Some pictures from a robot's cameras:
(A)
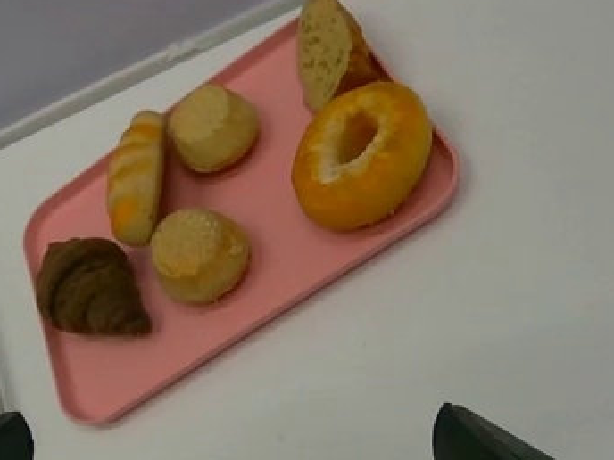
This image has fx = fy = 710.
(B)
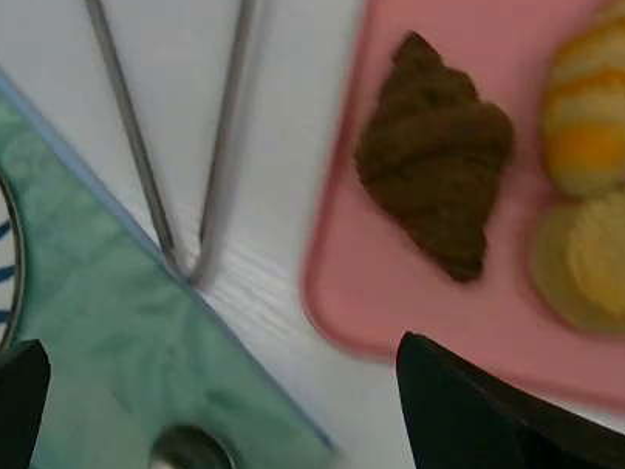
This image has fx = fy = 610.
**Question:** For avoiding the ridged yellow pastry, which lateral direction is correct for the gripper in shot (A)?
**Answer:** right

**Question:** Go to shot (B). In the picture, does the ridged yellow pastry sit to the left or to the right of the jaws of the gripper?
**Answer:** right

